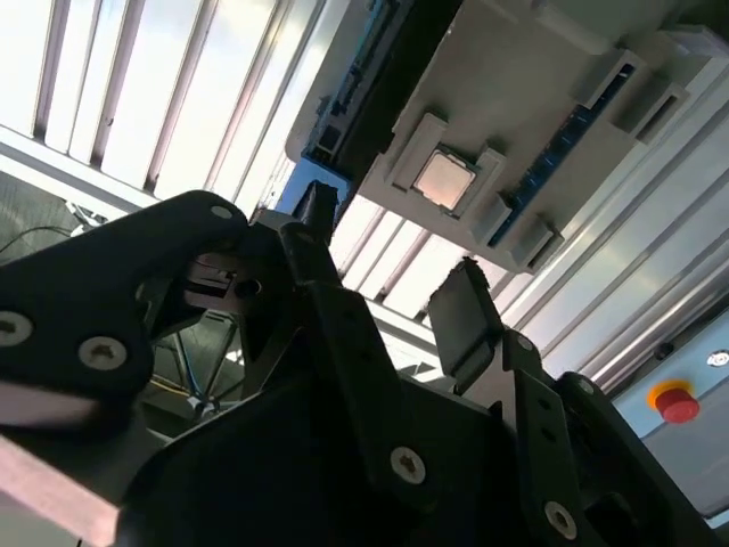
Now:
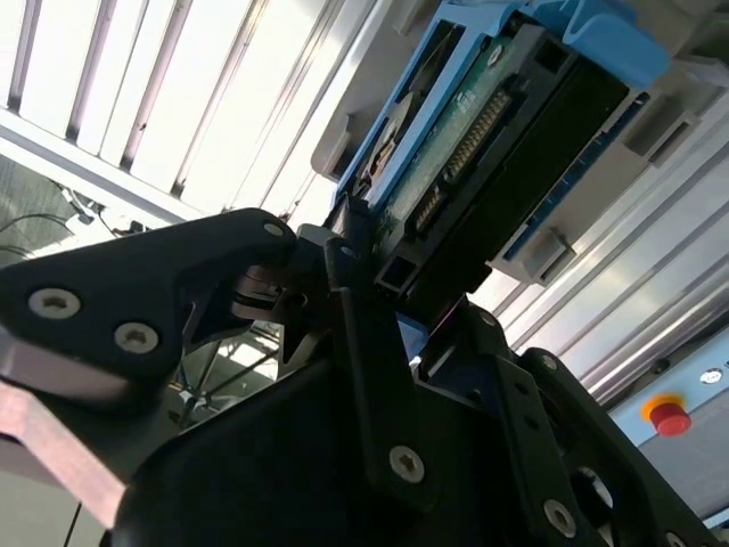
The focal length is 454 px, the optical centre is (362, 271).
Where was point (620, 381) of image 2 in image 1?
[622, 369]
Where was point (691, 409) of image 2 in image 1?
[700, 395]
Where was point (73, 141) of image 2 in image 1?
[41, 141]
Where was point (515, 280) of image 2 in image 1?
[502, 269]
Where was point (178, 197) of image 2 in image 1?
[151, 193]
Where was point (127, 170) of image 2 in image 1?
[97, 167]
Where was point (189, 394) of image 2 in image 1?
[197, 400]
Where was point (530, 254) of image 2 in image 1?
[517, 241]
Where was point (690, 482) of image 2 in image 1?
[703, 474]
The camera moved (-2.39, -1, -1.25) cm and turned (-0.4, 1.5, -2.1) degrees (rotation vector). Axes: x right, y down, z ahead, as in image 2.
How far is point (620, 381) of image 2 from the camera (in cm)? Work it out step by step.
Match in image 1: (622, 369)
Lens distortion: small
Without the rotation = (622, 369) rotated by (0.4, -1.5, 2.1) degrees = (602, 373)
Parallax in x = 602 - 620 = -18 px
Pixels from centre = 602 - 362 = 240 px
Depth = (focal length * move right - pixels from centre * move ahead) / parallax = (454 * (-2.39) - 240 * (-1.25)) / (-18) = (-1085.06 - (-300)) / (-18) = -785.06 / (-18) = 43.6 cm
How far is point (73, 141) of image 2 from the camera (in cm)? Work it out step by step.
Match in image 1: (41, 141)
Lens distortion: small
Without the rotation = (41, 141) rotated by (0.4, -1.5, 2.1) degrees = (27, 123)
Parallax in x = 27 - 73 = -46 px
Pixels from centre = 27 - 362 = -335 px
Depth = (focal length * move right - pixels from centre * move ahead) / parallax = (454 * (-2.39) - (-335) * (-1.25)) / (-46) = (-1085.06 - 418.75) / (-46) = -1503.81 / (-46) = 32.7 cm
